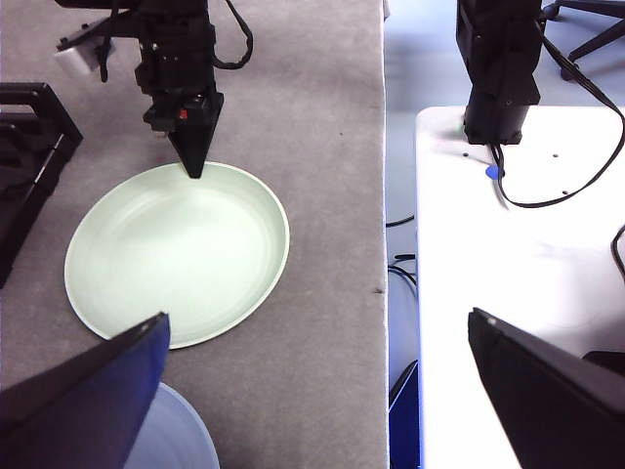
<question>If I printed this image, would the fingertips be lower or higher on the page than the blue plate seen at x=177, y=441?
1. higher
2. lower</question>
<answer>1.</answer>
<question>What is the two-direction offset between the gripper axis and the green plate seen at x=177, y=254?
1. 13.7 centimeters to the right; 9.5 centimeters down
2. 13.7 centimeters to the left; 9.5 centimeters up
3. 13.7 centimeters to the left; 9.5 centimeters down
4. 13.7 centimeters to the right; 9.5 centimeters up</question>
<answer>3.</answer>
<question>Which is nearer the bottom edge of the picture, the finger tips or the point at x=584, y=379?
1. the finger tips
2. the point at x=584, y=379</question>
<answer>2.</answer>
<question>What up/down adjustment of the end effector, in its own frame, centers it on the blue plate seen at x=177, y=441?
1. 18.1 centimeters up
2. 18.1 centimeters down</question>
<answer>2.</answer>
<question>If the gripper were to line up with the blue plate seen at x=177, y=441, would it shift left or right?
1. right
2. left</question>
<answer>2.</answer>
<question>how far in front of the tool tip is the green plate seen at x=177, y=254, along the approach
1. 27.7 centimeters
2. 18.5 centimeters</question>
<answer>1.</answer>
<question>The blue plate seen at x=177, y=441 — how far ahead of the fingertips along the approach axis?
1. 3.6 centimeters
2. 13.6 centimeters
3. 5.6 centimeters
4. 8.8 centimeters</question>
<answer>2.</answer>
